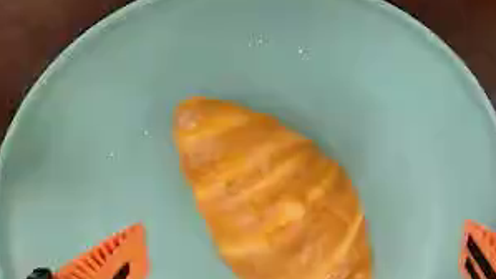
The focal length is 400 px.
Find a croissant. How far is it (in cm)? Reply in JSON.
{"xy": [279, 205], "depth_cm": 16.2}
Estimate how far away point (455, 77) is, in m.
0.19
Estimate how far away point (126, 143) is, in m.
0.19
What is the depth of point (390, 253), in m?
0.21
